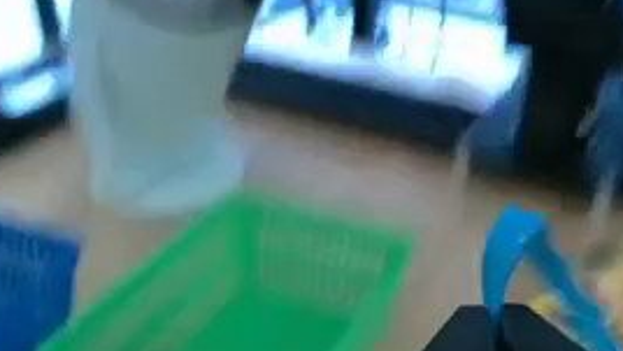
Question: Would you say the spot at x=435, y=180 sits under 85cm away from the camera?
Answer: yes

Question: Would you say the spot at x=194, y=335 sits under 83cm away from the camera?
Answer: yes

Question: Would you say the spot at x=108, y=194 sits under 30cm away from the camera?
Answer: no

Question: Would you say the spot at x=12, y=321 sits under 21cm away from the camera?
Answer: no

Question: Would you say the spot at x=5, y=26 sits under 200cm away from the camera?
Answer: no

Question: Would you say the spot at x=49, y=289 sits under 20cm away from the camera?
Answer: no

